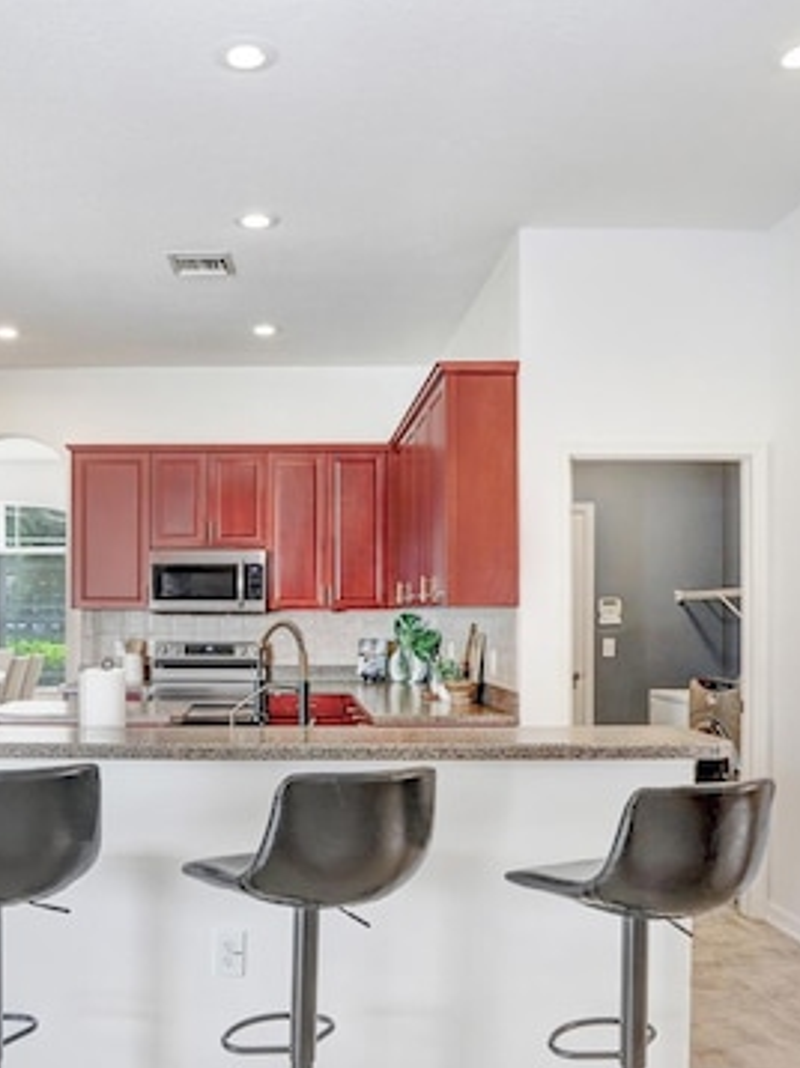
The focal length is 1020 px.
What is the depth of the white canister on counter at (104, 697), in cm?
276.0
